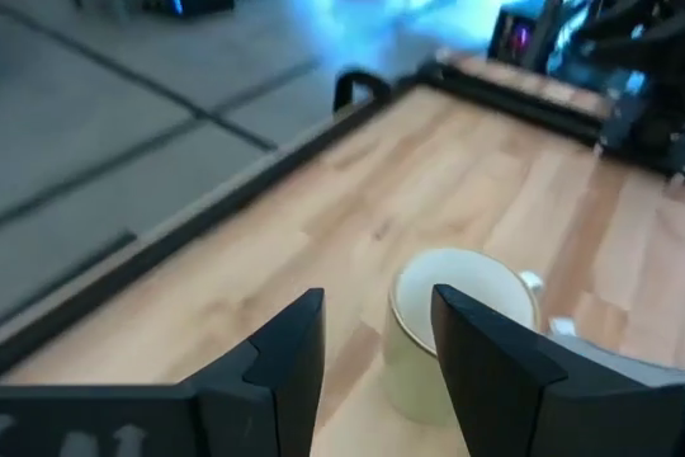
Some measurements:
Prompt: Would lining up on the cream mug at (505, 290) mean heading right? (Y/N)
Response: Y

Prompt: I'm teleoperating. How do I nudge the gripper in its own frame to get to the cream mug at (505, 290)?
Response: 101 mm right, 75 mm down, 150 mm forward

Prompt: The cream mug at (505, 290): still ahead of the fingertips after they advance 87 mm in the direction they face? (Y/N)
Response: Y

